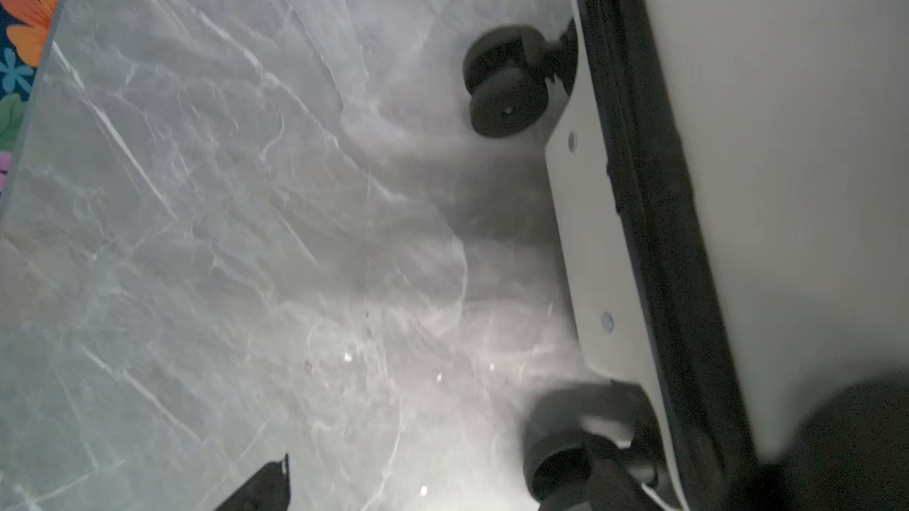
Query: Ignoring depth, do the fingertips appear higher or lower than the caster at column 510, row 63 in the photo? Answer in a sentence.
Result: The fingertips are lower in the photo.
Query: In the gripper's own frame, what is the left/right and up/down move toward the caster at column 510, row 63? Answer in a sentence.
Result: The lateral and vertical move bringing the gripper in line with the caster at column 510, row 63 is 4.8 centimeters to the right and 11.6 centimeters up.
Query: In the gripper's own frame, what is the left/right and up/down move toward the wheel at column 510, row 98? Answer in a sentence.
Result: The lateral and vertical move bringing the gripper in line with the wheel at column 510, row 98 is 5.0 centimeters to the right and 9.6 centimeters up.
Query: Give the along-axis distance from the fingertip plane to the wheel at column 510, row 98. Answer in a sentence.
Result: The approach depth from the fingertips to the wheel at column 510, row 98 is about 20.4 centimeters.
